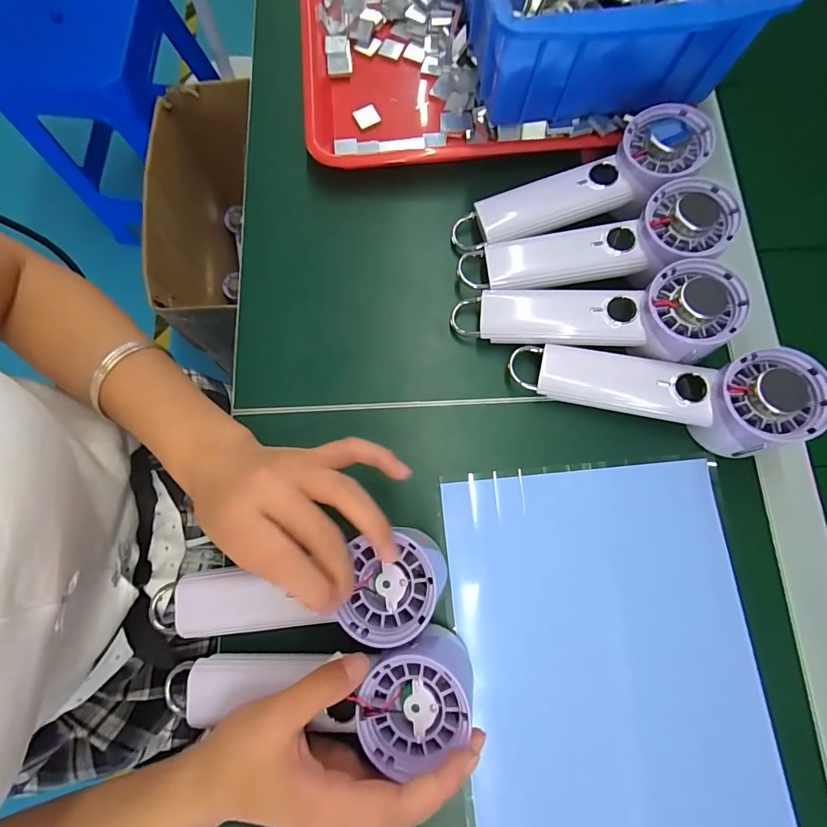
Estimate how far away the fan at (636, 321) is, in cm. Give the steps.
Endpoints: (460, 338), (747, 294)
Actual size ≈ 21.5 cm
Apparent size = √((747 - 460)² + (338 - 294)²) = 290 px
Focal length ≈ 430 px
Depth = focal length · actual size / apparent size = 430 · 21.5 / 290 = 31.9 cm
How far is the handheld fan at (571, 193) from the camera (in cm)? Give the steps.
Endpoints: (457, 249), (705, 114)
Actual size ≈ 22.2 cm
Apparent size = √((705 - 457)² + (249 - 114)²) = 282 px
Depth = focal length · actual size / apparent size = 430 · 22.2 / 282 = 33.9 cm
